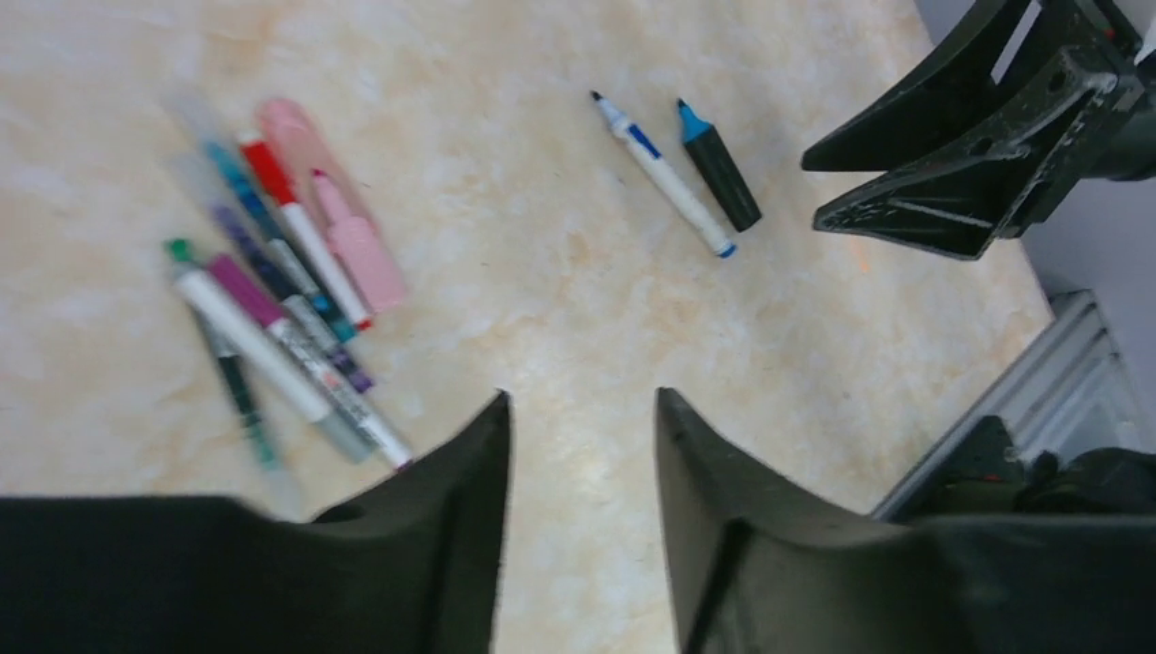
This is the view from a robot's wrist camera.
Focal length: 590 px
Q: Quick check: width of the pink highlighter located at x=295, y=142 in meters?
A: 0.028
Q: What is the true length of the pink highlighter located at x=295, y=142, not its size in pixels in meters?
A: 0.122
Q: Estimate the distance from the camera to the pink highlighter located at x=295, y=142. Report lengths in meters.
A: 0.297
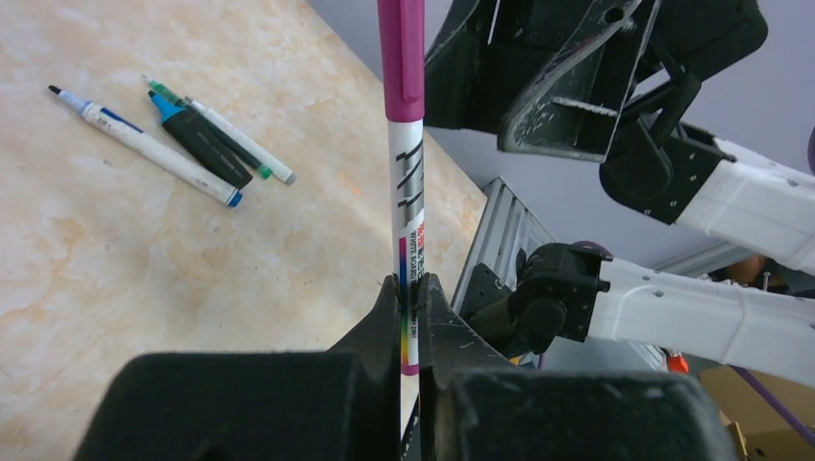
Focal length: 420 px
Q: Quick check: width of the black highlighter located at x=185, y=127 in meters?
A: 0.025
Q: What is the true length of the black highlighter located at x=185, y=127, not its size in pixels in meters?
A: 0.100
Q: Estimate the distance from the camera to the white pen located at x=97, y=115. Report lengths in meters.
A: 0.283
